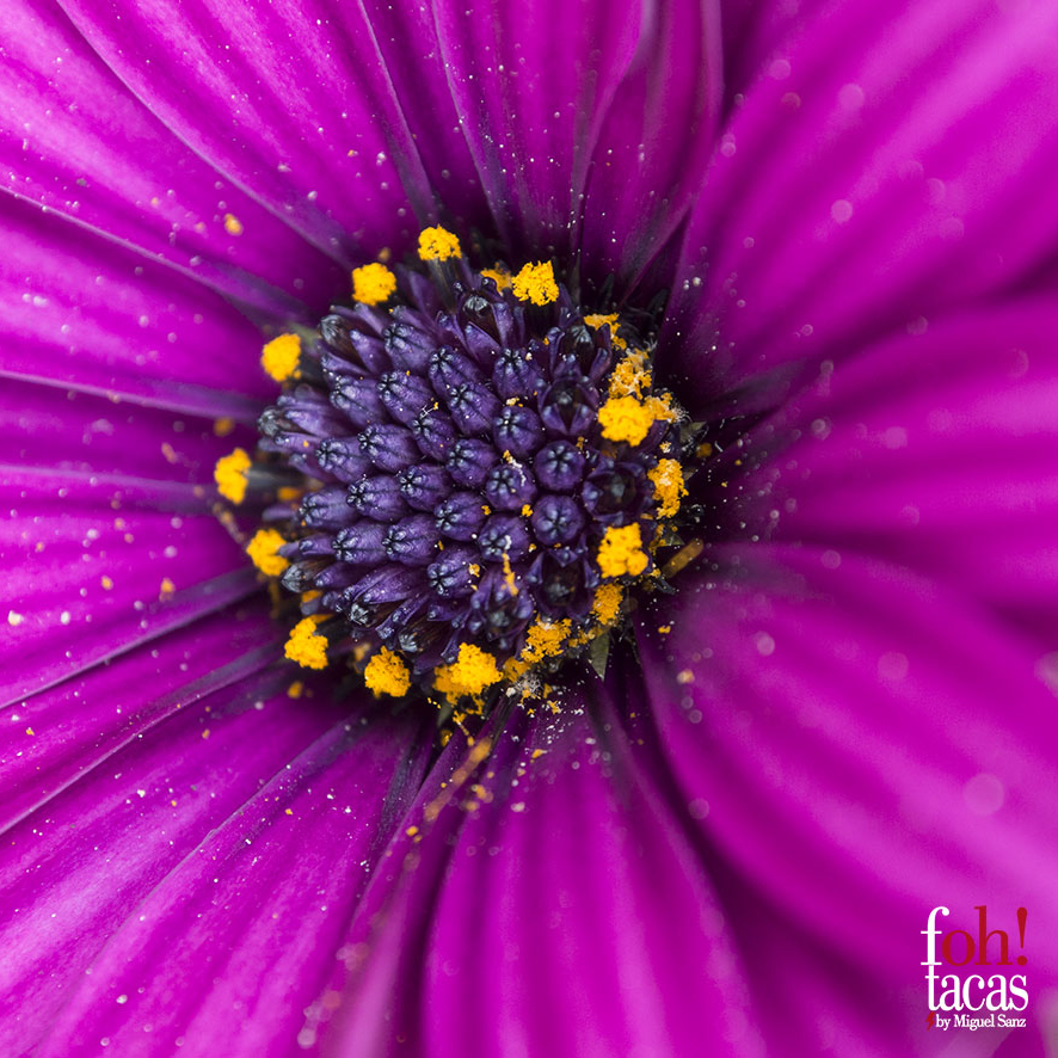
<question>Give me the range from the camera to the point at 805,162.</question>
<answer>Somewhere near 3.6cm.</answer>
<question>Estimate the camera's range to the point at 238,268.</question>
<answer>It's about 4.8cm away.</answer>
<question>Give me the range from the camera to the flower disc floret @ 463,479.</question>
<answer>It's roughly 4.4cm from the lens.</answer>
<question>Quick one: depth of the point at 684,397?</question>
<answer>It's about 4.2cm away.</answer>
<question>Give the depth of the point at 26,37 relative to the camera.</question>
<answer>4.2cm.</answer>
<question>What's the spatial distance between the flower disc floret @ 463,479 and the point at 805,162?</question>
<answer>Roughly 1.2cm.</answer>
<question>what's the real distance the point at 26,37 to the point at 684,397</question>
<answer>Just about 1.8cm.</answer>
